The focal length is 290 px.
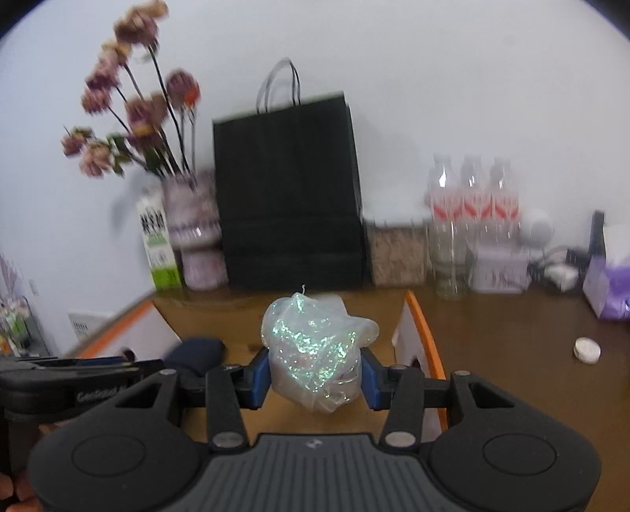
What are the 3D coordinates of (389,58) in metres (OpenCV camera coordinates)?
(0.144, -0.444, 0.436)

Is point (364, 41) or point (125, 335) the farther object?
point (364, 41)

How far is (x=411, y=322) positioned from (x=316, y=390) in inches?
6.86

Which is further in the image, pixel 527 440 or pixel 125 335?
pixel 125 335

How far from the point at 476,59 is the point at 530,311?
49.5 cm

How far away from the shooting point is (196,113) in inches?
21.71

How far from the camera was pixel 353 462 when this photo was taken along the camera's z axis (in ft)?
0.16

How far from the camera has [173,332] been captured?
0.37 m

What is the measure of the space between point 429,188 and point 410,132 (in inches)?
4.62

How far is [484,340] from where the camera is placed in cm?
31.8

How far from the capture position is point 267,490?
4.1cm

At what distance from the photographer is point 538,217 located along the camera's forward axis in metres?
0.43

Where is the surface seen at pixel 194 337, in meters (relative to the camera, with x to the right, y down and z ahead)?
(-0.155, 0.068, 0.347)

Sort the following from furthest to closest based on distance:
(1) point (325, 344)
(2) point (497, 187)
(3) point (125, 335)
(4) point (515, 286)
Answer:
(2) point (497, 187), (4) point (515, 286), (3) point (125, 335), (1) point (325, 344)

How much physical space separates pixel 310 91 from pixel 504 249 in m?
0.48

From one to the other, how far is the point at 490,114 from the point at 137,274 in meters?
1.00

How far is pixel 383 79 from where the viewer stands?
45.9cm

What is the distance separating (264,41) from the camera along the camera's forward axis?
46.2 centimetres

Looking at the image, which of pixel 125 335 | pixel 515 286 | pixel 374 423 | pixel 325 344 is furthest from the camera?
pixel 515 286

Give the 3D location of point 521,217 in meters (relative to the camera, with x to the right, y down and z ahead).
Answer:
(0.401, -0.129, 0.459)

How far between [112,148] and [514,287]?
81.3cm

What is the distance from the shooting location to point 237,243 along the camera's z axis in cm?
53.2
